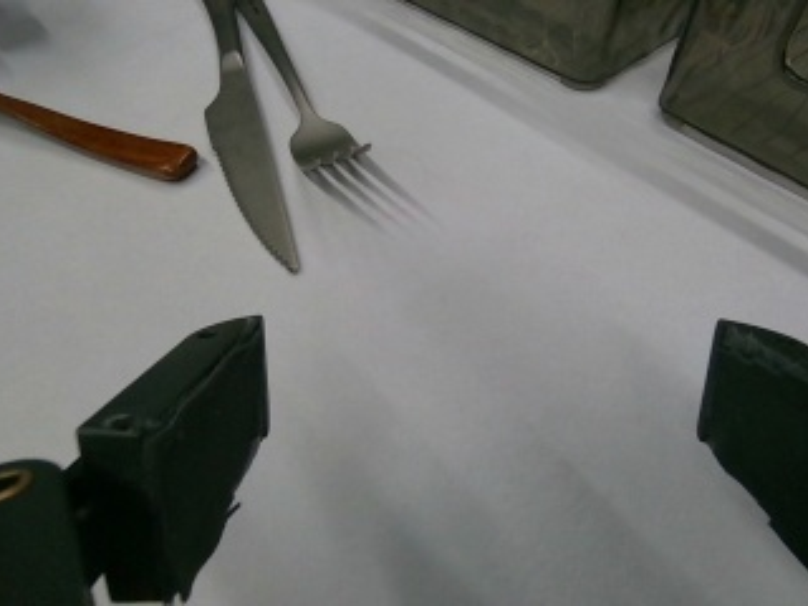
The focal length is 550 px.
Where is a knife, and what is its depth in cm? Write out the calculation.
Position in the image: (233, 114)
Edge pixels: (212, 146), (266, 132)
Size in the image = sqrt((266 - 212)^2 + (146 - 132)^2) = 56 px
Physical size ≈ 2.1 cm
Distance = focal length * physical size / size in the image = 550 * 2.1 / 56 = 20.6 cm
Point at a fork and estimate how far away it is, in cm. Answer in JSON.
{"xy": [324, 145], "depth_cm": 20.1}
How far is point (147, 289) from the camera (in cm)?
16.7
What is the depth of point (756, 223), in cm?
17.1
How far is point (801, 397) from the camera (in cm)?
7.4
